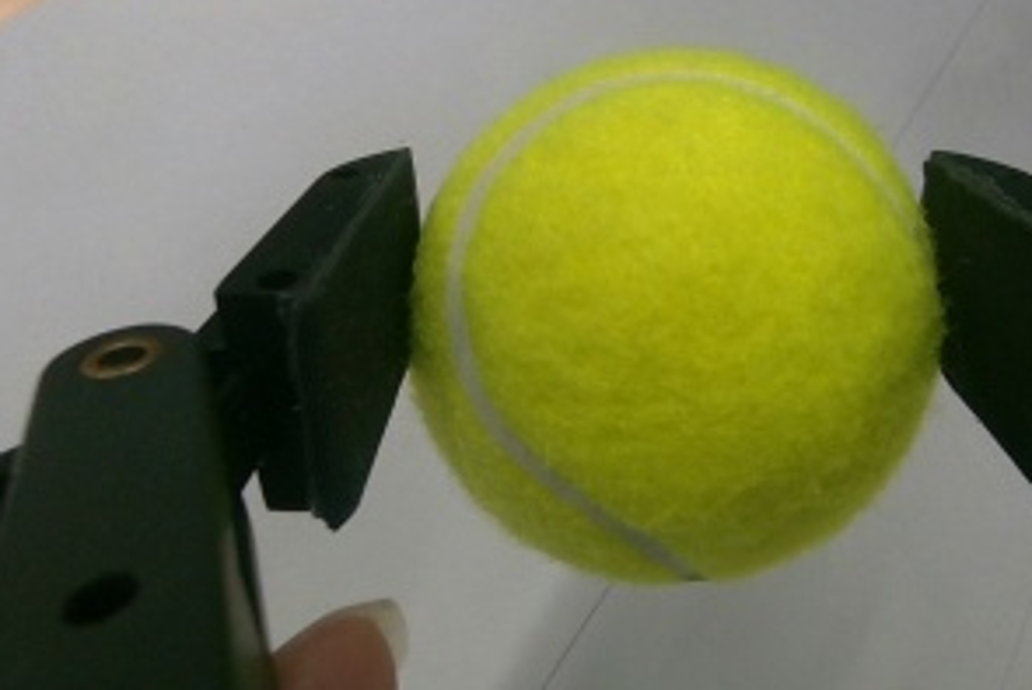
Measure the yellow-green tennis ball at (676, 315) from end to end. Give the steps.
Real size ≈ 6.8 cm
Opposite edges: (676, 50), (676, 579)
Size in pixels = 579 - 50 = 529 px
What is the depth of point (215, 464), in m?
0.062
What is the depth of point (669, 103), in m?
0.093
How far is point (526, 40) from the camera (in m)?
0.296
